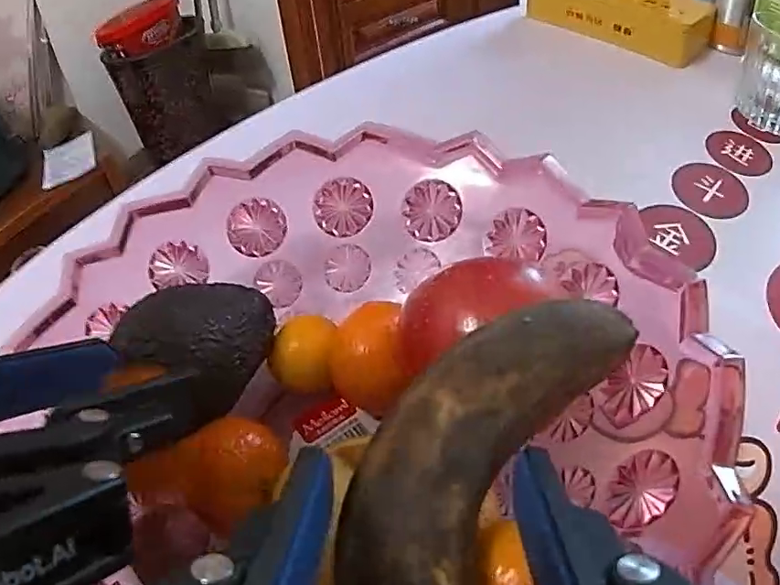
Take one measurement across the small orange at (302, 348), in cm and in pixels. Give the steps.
Real span ~ 3.3 cm
Edge pixels: (297, 392), (306, 314)
Apparent span = sqrt((306 - 297)**2 + (392 - 314)**2) = 79 px
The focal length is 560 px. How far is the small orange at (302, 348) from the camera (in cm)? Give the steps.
Distance from the camera = focal length * real span / apparent span = 560 * 3.3 / 79 = 23.4 cm
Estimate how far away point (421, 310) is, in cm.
18.8
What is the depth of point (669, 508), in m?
0.15
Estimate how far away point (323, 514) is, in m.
0.10
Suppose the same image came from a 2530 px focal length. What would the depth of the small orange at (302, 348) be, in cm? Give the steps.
Distance from the camera = focal length * real span / apparent span = 2530 * 3.3 / 79 = 105.7 cm
